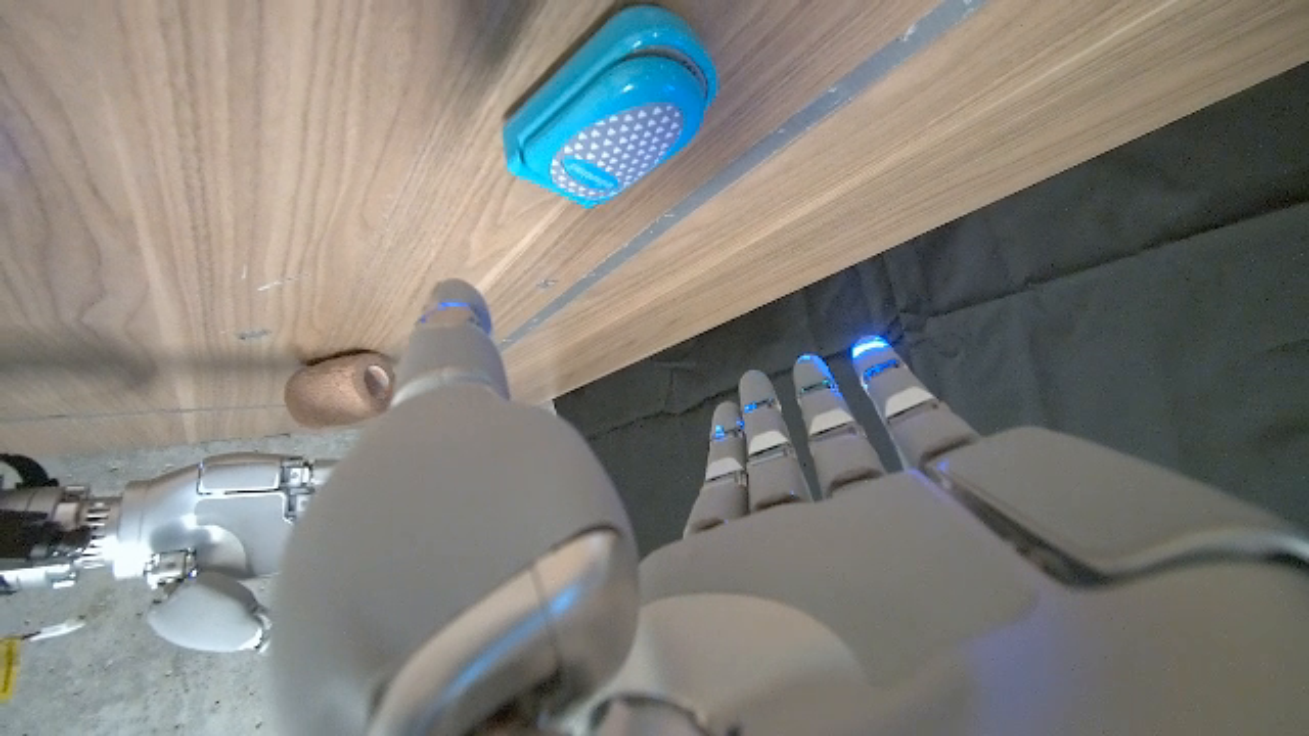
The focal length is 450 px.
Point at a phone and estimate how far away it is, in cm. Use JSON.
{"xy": [606, 107], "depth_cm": 16.5}
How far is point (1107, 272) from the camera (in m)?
0.418
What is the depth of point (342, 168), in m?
0.209
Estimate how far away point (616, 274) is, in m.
0.385
